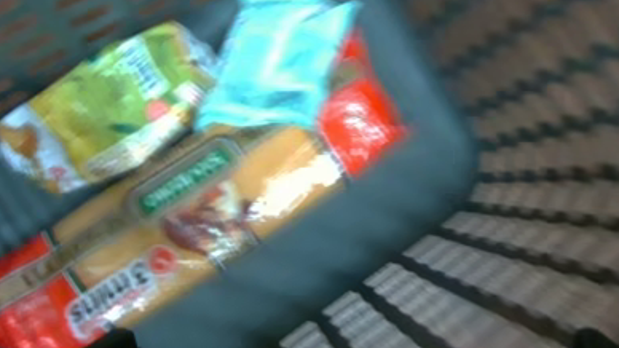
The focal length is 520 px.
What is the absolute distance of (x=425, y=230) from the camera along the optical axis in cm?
39.0

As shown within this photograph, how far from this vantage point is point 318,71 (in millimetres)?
352

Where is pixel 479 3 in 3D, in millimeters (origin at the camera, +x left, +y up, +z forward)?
(-105, 105, 313)

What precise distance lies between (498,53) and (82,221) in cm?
29.0

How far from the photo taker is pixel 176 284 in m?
0.342

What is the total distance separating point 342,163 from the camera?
1.183ft

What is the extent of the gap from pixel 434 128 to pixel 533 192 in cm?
10.7

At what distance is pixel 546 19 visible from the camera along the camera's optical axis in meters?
0.273

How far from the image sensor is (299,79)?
1.148 ft

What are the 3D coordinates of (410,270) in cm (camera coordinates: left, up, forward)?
(-6.8, -6.5, 34.2)

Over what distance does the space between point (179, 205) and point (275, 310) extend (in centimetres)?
10.3

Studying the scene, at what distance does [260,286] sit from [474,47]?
224 millimetres

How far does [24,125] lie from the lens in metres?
0.323

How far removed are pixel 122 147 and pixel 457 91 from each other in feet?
0.783

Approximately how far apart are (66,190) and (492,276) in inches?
10.23

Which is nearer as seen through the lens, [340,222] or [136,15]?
[136,15]

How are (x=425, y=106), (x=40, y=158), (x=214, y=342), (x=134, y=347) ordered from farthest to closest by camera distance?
(x=425, y=106) > (x=214, y=342) > (x=40, y=158) > (x=134, y=347)

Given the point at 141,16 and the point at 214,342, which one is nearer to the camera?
the point at 141,16

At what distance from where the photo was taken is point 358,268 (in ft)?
1.257

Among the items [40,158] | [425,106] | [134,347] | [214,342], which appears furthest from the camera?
[425,106]

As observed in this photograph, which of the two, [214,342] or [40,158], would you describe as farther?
[214,342]

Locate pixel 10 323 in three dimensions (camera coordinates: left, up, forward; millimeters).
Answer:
(188, -94, 338)

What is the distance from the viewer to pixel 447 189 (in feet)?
1.313
